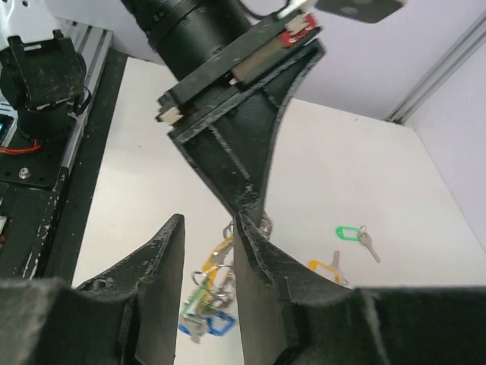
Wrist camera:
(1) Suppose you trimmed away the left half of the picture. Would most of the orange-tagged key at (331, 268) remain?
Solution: yes
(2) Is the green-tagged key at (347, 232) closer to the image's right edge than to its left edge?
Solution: yes
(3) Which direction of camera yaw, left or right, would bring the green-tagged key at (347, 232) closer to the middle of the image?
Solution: right
